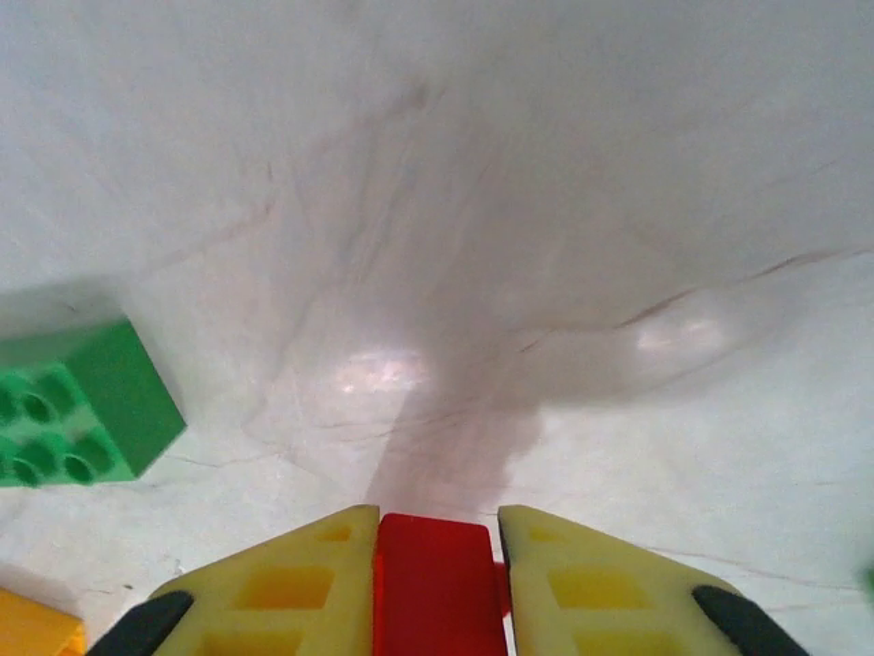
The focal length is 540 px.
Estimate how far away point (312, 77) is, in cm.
8.9
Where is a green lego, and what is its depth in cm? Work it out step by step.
Location: (89, 413)
Edges: (88, 328), (92, 482)
Size in the image = sqrt((92 - 88)**2 + (482 - 328)**2) = 154 px
Real size ~ 3.4 cm
Depth = focal length * real size / size in the image = 540 * 3.4 / 154 = 11.9 cm
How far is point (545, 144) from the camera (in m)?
0.086
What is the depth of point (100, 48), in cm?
9.4
